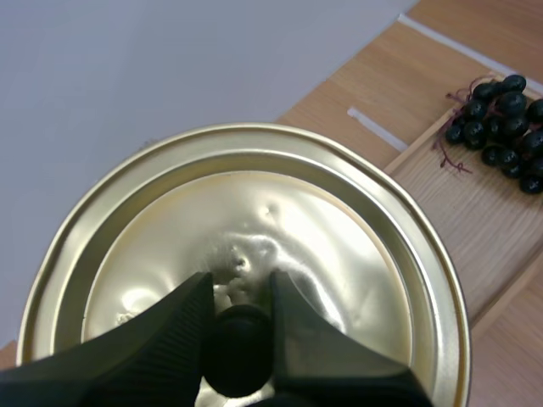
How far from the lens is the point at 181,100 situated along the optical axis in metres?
0.30

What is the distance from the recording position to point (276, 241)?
0.15m

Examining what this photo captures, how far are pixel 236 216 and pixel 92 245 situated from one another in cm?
6.3

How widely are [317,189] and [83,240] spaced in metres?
0.10

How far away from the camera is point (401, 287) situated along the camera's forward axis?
0.14m

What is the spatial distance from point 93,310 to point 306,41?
336 mm

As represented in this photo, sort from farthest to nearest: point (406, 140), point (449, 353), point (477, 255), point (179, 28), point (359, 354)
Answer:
1. point (406, 140)
2. point (477, 255)
3. point (179, 28)
4. point (449, 353)
5. point (359, 354)

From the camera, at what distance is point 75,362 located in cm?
5.9

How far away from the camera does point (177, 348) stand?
8.5 centimetres

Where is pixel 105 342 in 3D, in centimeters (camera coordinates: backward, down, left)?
(-6.9, 3.0, 3.7)

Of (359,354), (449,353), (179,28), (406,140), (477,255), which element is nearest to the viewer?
(359,354)

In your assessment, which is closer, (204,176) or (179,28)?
(204,176)

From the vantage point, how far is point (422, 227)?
13.8 cm

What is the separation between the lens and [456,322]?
131 mm

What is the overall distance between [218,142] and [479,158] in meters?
0.27

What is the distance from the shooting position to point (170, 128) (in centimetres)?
31.1

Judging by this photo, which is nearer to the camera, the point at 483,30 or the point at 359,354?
the point at 359,354

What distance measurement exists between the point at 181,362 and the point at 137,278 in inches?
2.66

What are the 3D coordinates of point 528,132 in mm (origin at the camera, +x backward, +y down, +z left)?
(-290, -62, -223)

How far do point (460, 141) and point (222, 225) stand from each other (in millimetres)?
273

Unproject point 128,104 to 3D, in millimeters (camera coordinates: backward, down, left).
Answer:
(-259, -77, 118)

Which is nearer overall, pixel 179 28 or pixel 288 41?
pixel 179 28

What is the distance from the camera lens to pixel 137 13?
0.21 m
